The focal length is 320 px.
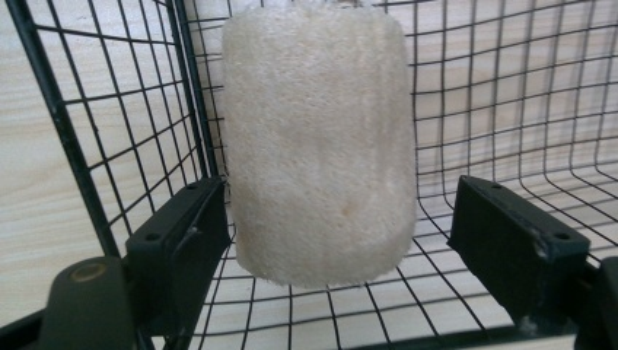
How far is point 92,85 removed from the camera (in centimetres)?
13.4

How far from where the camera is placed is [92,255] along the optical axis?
0.16 m

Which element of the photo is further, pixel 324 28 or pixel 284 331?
pixel 284 331

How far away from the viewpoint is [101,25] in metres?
0.13

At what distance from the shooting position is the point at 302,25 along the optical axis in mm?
74

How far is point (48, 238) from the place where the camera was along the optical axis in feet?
0.51

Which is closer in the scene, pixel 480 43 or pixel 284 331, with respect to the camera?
pixel 480 43

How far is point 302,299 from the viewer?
179mm

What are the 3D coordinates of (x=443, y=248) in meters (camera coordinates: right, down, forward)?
(0.074, 0.040, 0.173)

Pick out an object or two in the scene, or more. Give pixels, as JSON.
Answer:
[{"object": "black wire basket", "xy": [66, 124]}]

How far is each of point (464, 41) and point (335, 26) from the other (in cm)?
9.5

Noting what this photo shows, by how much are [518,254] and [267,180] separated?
5.9cm

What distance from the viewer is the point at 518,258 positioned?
0.07 m

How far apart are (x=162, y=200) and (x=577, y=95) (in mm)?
207

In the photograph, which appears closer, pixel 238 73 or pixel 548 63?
pixel 238 73

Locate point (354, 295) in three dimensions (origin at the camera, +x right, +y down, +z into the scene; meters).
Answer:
(0.026, 0.068, 0.180)

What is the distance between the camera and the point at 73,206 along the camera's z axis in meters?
0.15

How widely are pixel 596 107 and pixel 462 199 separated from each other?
12.1 cm
